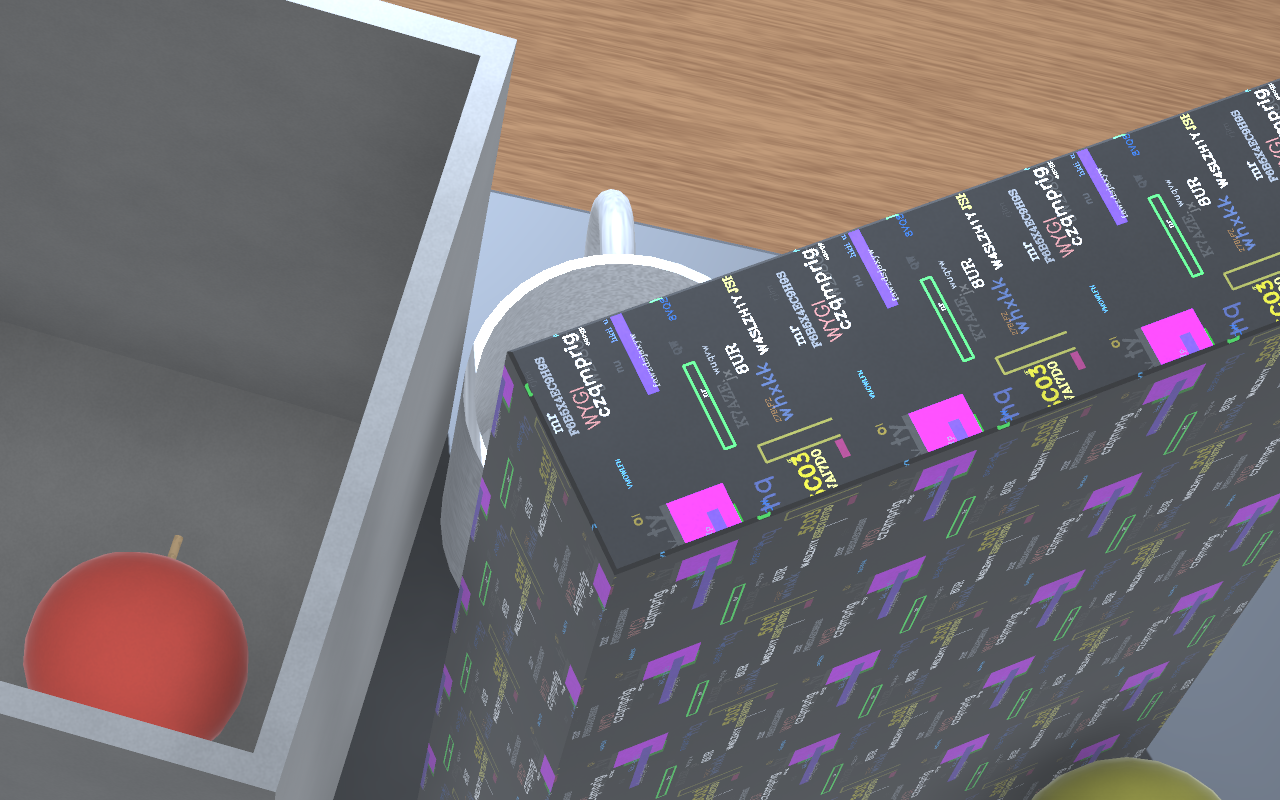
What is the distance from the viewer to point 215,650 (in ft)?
3.219

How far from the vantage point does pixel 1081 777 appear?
39.32 inches

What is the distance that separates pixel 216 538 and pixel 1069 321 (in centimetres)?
36.7

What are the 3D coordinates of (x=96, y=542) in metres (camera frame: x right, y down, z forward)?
(-0.155, 0.041, 1.046)

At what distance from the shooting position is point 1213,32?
2.066 metres

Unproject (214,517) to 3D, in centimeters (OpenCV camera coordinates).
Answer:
(-12.2, 3.4, 105.4)

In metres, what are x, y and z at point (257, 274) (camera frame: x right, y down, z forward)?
(-0.105, -0.034, 1.007)

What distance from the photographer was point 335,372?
104.7cm

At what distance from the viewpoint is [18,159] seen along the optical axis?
0.983m

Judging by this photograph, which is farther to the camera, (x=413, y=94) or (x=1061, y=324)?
(x=413, y=94)

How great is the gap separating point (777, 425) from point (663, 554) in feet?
0.122

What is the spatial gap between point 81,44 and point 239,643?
0.174 meters

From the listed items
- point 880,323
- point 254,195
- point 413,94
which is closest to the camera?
point 880,323

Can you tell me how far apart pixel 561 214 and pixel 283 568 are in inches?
5.77

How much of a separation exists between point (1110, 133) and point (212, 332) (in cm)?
106.3

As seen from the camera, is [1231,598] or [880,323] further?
[1231,598]

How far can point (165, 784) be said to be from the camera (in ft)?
2.641

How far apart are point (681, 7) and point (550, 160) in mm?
125

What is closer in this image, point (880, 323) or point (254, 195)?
point (880, 323)

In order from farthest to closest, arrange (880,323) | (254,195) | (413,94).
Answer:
(254,195), (413,94), (880,323)

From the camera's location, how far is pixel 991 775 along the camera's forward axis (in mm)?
998

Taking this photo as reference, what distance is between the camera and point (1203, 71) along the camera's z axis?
2.054 m

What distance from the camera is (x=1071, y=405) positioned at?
748 millimetres
